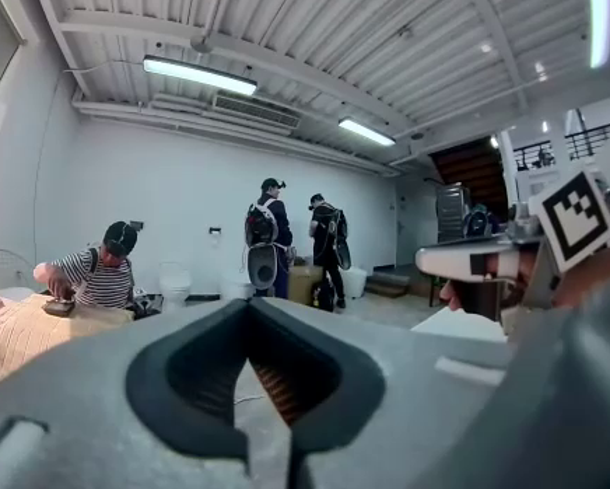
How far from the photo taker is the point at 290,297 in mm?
2830

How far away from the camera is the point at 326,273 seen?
3248mm

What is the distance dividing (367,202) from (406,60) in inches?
132.08

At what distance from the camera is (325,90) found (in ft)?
6.746

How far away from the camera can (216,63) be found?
5.295ft

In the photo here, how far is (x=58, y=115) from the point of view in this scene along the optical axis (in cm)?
103.6

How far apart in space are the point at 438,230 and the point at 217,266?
4.021 metres

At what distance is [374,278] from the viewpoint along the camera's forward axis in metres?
4.672

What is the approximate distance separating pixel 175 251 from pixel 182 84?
2.336 m

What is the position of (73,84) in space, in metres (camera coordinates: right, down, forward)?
(-2.770, -1.854, 1.083)

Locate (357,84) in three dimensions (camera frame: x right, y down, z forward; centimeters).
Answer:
(77.3, -193.7, 223.1)

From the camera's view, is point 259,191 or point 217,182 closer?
point 217,182

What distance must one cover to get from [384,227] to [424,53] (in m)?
4.087

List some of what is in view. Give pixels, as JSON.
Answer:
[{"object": "seated person", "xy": [98, 278]}]

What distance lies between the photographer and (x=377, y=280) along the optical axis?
15.061 ft

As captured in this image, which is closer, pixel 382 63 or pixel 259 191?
pixel 382 63

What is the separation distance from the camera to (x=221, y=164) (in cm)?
295.5

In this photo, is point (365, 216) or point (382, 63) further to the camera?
point (365, 216)
